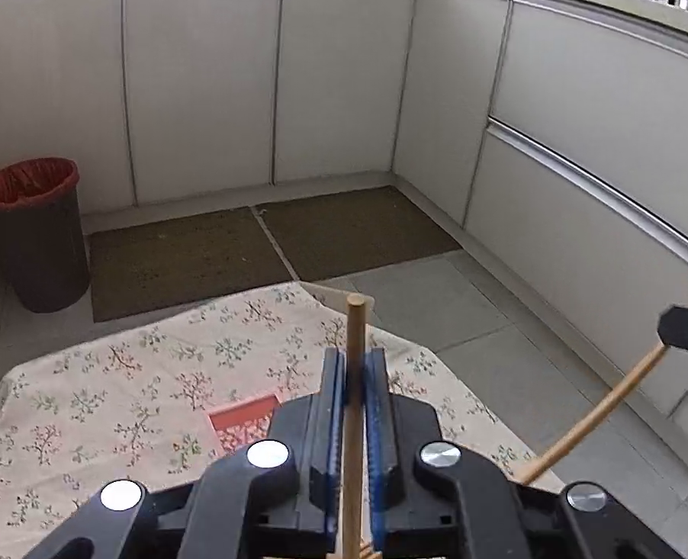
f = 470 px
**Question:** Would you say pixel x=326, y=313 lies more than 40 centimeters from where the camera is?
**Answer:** yep

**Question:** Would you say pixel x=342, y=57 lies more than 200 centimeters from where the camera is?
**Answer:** nope

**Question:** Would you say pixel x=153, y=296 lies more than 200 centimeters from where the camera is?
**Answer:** nope

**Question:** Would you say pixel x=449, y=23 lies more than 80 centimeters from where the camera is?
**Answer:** yep

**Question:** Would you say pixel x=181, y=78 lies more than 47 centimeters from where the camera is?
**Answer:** yep

